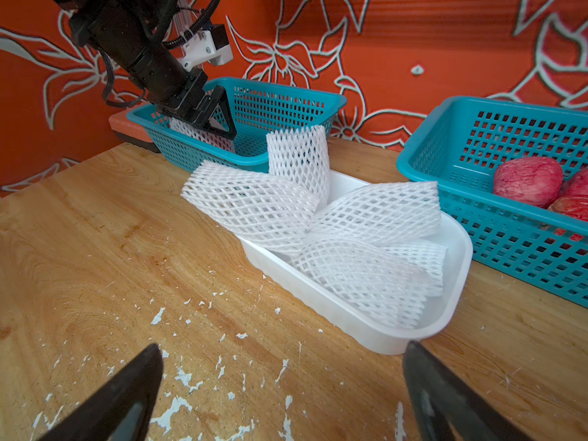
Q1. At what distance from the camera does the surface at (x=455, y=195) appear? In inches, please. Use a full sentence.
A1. The camera is separated from the surface at (x=455, y=195) by 10.3 in.

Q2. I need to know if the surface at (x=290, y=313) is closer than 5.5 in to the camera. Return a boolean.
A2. False

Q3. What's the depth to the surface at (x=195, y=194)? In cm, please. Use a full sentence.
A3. The camera sees the surface at (x=195, y=194) at a depth of 24.5 cm.

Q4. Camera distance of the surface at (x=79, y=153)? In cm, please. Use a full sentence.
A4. The surface at (x=79, y=153) has a depth from the camera of 58.8 cm.

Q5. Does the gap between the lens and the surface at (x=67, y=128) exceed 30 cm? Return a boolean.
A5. True

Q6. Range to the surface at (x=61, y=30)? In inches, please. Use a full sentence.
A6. From the lens, the surface at (x=61, y=30) is about 19.5 in away.

